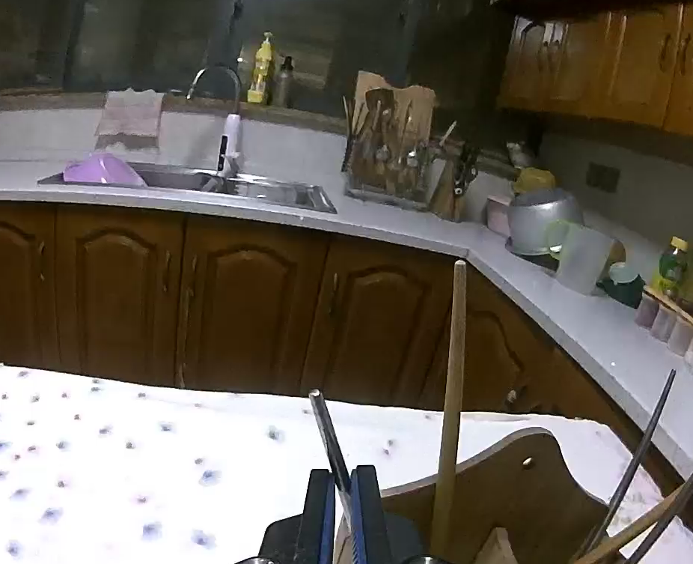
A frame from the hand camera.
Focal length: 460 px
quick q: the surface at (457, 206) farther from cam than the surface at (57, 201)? Yes
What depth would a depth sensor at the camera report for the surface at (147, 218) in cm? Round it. Around 104 cm
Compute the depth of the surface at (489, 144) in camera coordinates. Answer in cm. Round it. Around 180 cm
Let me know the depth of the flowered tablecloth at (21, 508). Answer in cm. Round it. Around 25 cm
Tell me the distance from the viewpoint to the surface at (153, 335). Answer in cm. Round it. Around 114 cm
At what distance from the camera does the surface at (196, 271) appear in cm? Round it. Around 111 cm
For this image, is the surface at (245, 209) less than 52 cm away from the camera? No
